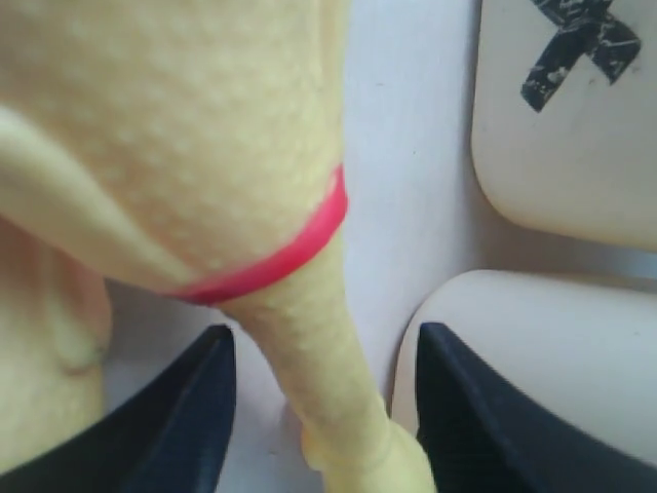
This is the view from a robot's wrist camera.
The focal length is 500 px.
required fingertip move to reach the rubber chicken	Left by 2 centimeters / up by 6 centimeters / back by 3 centimeters
